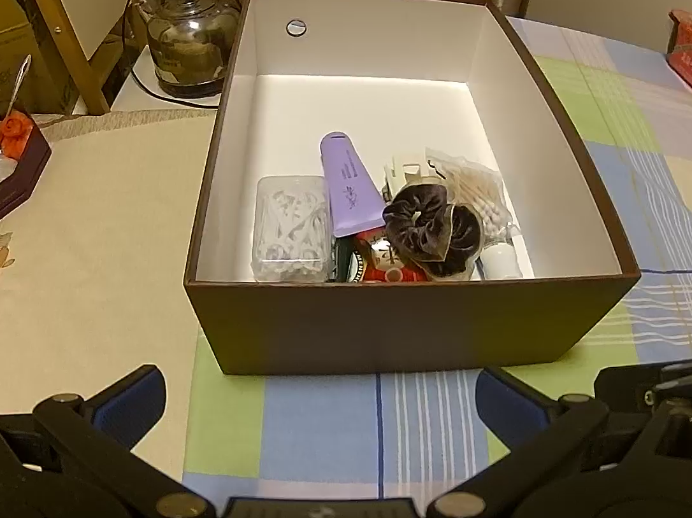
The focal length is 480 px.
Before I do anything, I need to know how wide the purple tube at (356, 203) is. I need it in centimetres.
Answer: Around 3.6 cm.
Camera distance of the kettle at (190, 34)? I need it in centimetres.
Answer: Around 90.9 cm.
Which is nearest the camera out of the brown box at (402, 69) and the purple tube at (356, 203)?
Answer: The purple tube.
